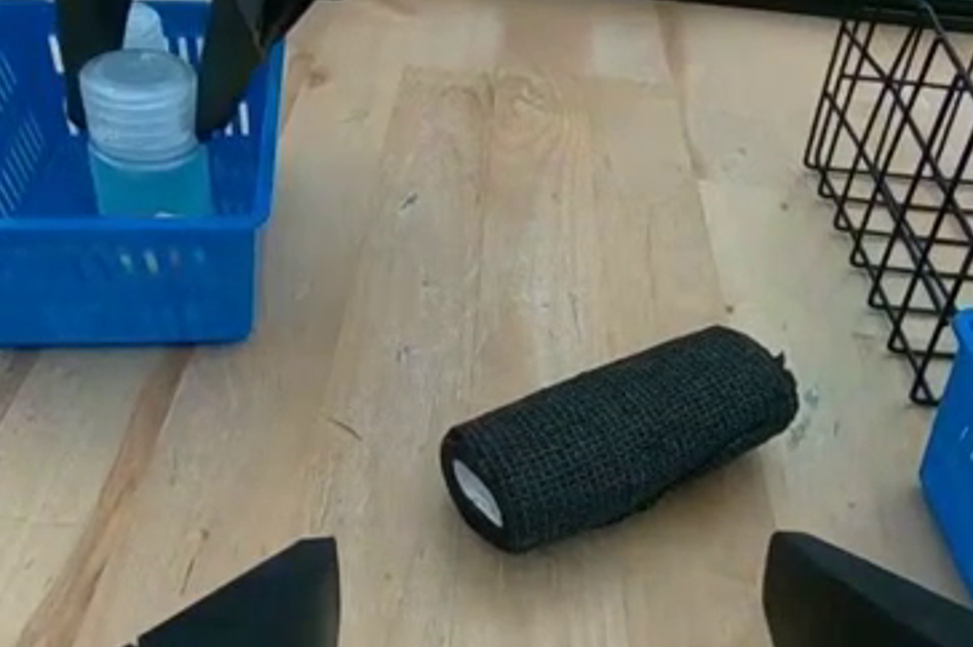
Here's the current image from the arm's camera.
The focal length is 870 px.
- Starting above the black roll, does the gripper need to move left in the image to reach the bottle at pixel (137, 81)?
= yes
- If the gripper were directly over the black roll but should be over the bottle at pixel (137, 81), which way should it shift to correct the error, left or right?
= left
